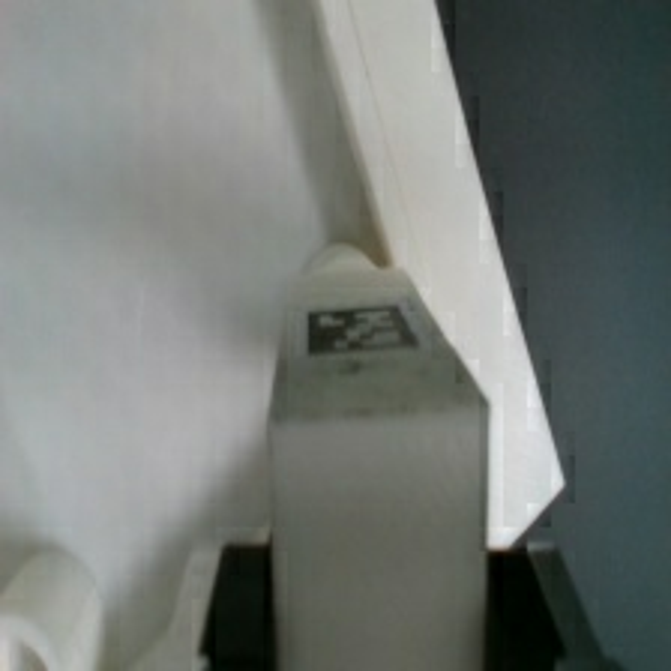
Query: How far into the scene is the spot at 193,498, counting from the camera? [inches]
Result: The spot at 193,498 sits about 6.3 in away.
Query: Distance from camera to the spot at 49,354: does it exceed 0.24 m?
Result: No
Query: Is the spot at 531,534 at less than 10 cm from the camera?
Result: No
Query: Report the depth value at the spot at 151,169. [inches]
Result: Approximately 5.9 in.
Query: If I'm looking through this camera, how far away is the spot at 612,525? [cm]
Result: It's roughly 17.2 cm from the lens.
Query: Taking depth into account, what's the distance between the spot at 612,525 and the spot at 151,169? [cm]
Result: Best guess: 17.4 cm.
